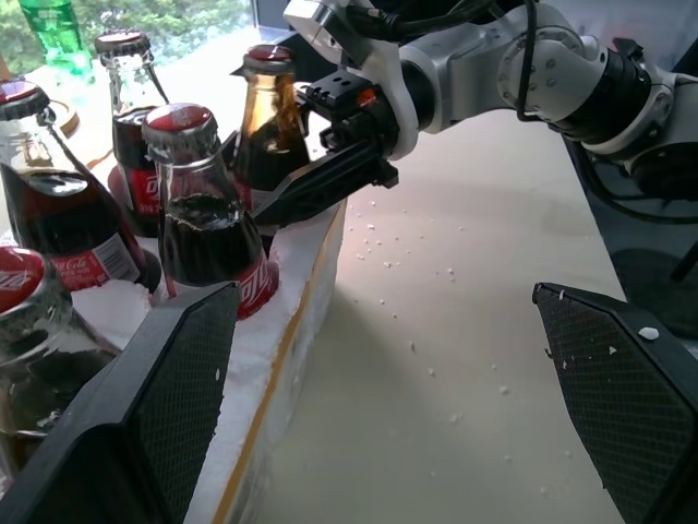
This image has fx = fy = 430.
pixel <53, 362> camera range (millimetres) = 108
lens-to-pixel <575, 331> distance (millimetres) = 86
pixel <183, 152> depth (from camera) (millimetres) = 160
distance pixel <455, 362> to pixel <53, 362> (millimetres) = 241
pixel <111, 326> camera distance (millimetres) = 186
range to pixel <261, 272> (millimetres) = 201
